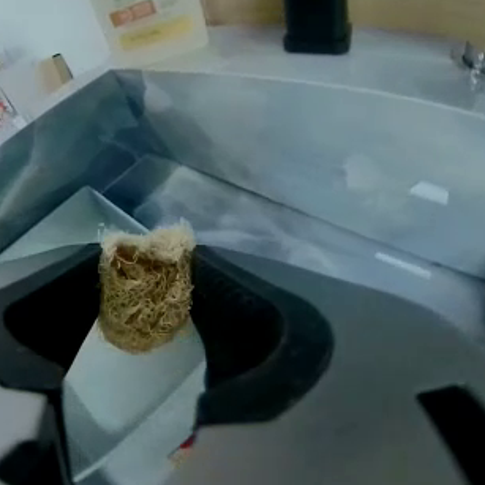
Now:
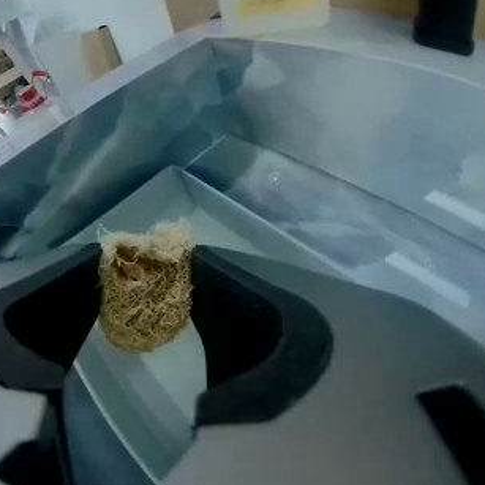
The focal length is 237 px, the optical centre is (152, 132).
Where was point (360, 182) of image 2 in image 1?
[260, 190]
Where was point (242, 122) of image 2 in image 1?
[157, 141]
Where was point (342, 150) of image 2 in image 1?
[234, 162]
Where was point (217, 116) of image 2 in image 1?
[135, 137]
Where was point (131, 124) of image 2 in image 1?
[45, 153]
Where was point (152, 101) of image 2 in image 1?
[62, 132]
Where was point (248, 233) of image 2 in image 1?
hidden
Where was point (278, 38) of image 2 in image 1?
[159, 66]
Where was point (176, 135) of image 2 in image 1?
[92, 158]
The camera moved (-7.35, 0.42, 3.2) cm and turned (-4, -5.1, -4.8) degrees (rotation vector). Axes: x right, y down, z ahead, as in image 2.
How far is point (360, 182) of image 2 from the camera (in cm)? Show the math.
Match in image 1: (260, 190)
Lens distortion: too large to triangulate
Depth by eye ~ 17.5 cm
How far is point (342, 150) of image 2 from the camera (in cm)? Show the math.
Match in image 1: (234, 162)
Lens distortion: too large to triangulate
Depth by eye ~ 17.8 cm
